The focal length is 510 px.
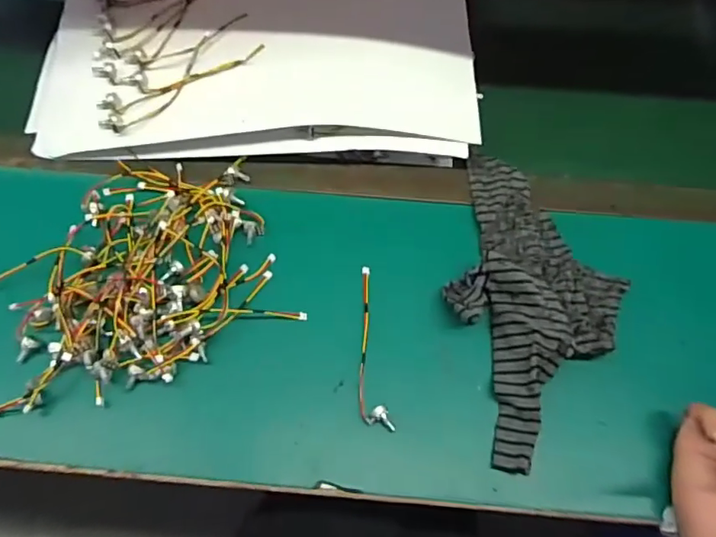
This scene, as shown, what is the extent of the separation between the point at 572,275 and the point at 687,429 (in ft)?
0.525

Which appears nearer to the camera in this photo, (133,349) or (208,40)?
(133,349)

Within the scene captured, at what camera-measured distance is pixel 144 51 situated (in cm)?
57.7

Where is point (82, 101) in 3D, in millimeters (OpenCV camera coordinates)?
(-307, -186, 564)

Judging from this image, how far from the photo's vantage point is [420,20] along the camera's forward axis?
72.7cm

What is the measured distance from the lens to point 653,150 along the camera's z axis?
63.4 cm

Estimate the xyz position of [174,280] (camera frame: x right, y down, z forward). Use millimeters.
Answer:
(-182, 12, 503)

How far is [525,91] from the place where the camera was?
0.666 m

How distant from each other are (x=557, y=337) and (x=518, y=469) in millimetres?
118

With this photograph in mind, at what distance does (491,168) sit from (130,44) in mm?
437

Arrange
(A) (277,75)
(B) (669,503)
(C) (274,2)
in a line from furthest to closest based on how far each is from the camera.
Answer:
(C) (274,2)
(A) (277,75)
(B) (669,503)

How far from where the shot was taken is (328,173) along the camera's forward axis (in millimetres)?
592

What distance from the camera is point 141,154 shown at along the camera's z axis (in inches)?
22.52

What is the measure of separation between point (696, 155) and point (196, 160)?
59.2 cm

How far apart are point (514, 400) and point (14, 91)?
86.9 centimetres

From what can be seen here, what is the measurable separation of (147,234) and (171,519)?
0.353m

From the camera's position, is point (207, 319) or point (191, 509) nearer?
point (207, 319)

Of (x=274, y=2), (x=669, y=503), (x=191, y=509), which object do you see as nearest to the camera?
(x=669, y=503)

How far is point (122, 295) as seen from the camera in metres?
0.470

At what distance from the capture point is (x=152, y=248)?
0.500m

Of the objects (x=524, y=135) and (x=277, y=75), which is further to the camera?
(x=524, y=135)

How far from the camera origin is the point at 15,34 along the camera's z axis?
2.547 ft

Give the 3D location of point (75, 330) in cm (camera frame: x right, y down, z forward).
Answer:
(-25.7, 5.7, 46.0)
